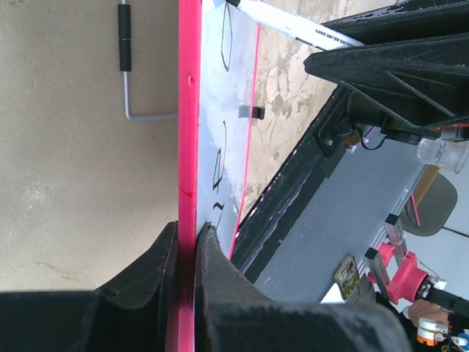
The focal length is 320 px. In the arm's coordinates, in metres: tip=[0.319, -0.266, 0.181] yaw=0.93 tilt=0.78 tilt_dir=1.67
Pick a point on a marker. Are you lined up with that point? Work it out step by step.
Marker: pixel (298, 27)
Where the gripper would land if lowered straight down: (81, 151)
Offset right in the picture ~ 0.056 m
Offset up in the picture ~ 0.090 m
Picture right, in the arm's axes = (cos(yaw), sin(yaw)) = (cos(0.93), sin(0.93)) = (0.598, 0.802)
Picture up, in the arm's axes = (-sin(yaw), cos(yaw)) = (-0.802, 0.598)
Move = offset right * picture right + offset up * picture up = 0.056 * (0.598, 0.802) + 0.090 * (-0.802, 0.598) = (-0.039, 0.099) m
New position = tip + move = (0.319, -0.266) + (-0.039, 0.099) = (0.280, -0.167) m
Length of the move = sqrt((-0.039)**2 + 0.099**2) = 0.106 m
Lined up (within 0.02 m)? 0.106 >= 0.02, so no
